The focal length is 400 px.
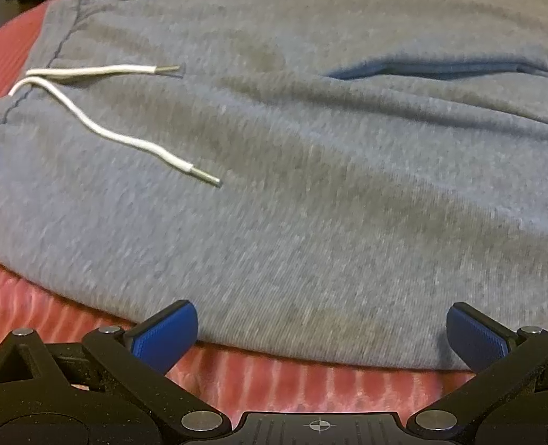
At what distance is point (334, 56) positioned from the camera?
298 mm

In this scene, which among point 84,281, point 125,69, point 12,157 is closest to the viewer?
point 84,281

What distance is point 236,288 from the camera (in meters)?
0.21

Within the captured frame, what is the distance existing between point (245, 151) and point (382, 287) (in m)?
0.12

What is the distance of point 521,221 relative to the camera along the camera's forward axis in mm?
193

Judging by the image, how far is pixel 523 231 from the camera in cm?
19.0

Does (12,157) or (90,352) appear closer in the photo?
(90,352)

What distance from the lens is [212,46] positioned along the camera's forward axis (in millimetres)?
338

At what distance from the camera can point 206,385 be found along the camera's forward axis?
0.599 feet

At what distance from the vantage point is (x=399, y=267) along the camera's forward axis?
0.20m

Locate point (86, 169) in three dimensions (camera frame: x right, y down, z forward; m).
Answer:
(-0.136, -0.037, 0.261)

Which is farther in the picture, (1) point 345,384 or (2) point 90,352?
(1) point 345,384

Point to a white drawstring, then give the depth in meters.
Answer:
(108,134), 0.283 meters

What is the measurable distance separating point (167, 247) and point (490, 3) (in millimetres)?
440

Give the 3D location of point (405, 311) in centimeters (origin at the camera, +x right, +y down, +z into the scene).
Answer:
(6.5, 4.5, 18.6)

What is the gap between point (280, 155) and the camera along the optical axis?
0.802 ft

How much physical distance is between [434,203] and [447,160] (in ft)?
0.18

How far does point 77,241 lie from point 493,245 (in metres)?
0.25
